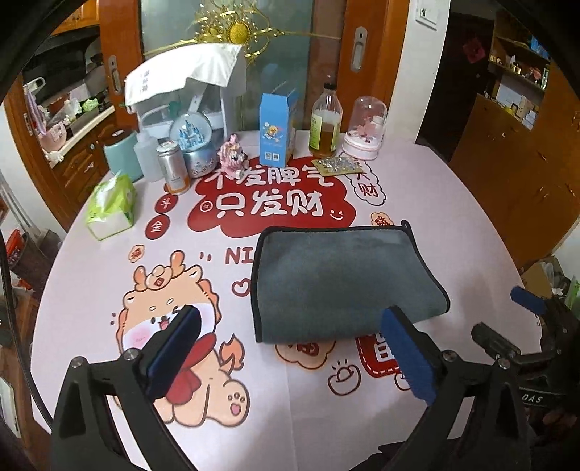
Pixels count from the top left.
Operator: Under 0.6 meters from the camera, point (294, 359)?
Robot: yes
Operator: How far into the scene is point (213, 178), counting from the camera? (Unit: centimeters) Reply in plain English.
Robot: From where the picture was taken, point (213, 178) is about 47.5 centimeters away.
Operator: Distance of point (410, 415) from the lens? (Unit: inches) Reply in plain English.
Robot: The z-distance from the camera to point (410, 415) is 8.0 inches.
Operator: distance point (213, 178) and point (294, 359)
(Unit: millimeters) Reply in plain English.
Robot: Taking depth into account, point (213, 178) and point (294, 359) are 410 millimeters apart.
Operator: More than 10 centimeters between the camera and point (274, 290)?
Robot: yes
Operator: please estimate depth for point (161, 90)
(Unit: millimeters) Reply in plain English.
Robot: From the lens, point (161, 90) is about 354 millimeters away.
